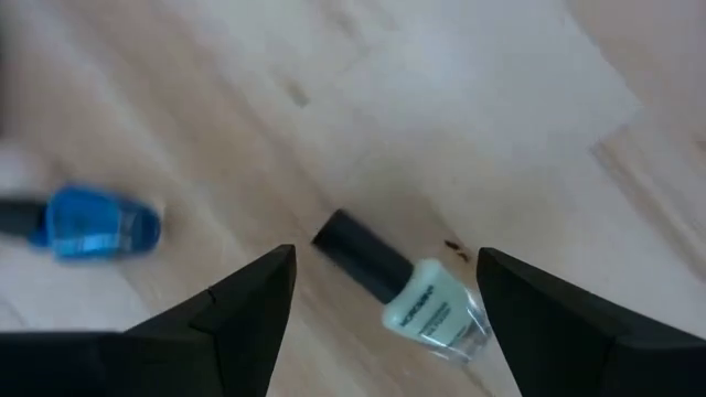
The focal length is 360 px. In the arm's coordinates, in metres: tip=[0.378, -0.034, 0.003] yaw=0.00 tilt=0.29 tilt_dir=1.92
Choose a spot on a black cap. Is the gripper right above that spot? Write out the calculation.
Black cap: at (373, 264)
Spot straight below the gripper: (387, 251)
Error right in the image ≈ -0.004 m
Error up in the image ≈ -0.004 m
Image right, in the arm's axes = (cos(yaw), sin(yaw)) = (cos(0.00), sin(0.00)) = (1.000, 0.000)
Image up, in the arm's axes = (-sin(yaw), cos(yaw)) = (0.000, 1.000)
Move = error right * image right + error up * image up = -0.004 * (1.000, 0.000) + (-0.004) * (0.000, 1.000) = (-0.004, -0.004) m
Goal = tip + move = (0.378, -0.034) + (-0.004, -0.004) = (0.374, -0.038) m
Length of the move = sqrt((-0.004)^2 + (-0.004)^2) = 0.006 m
Lined up (within 0.02 m)? 0.006 < 0.02, so yes
